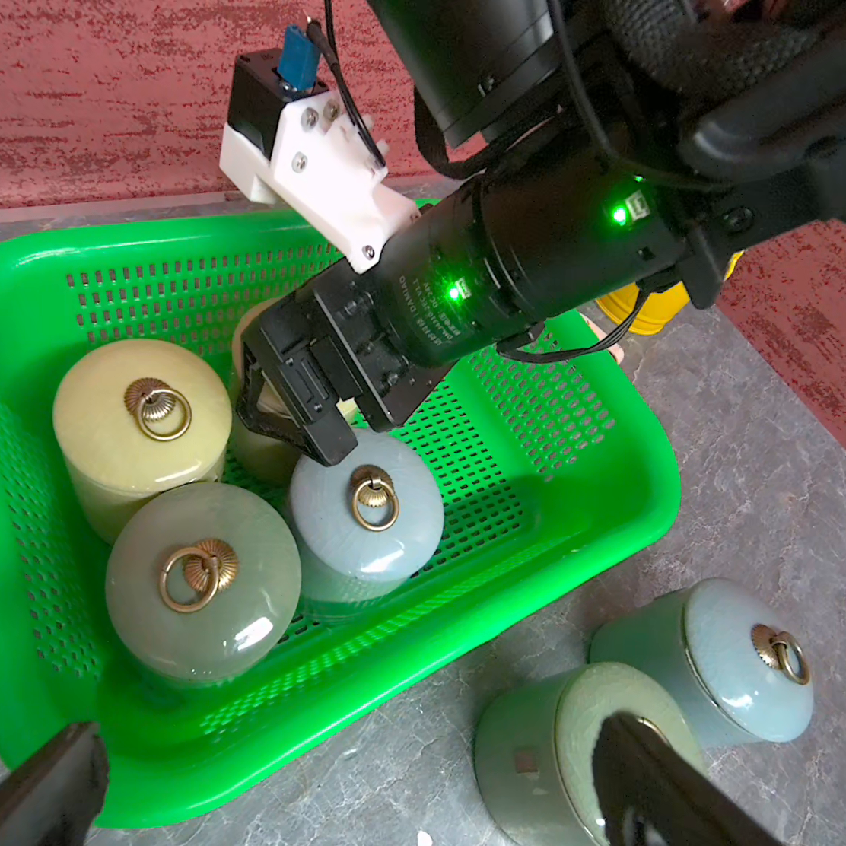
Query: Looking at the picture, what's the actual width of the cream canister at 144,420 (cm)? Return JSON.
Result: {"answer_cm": 7.9}
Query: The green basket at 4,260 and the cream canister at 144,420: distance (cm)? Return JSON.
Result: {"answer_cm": 11.2}
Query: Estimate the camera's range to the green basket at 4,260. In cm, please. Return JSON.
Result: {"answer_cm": 25.6}
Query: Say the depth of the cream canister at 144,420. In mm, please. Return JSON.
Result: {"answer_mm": 232}
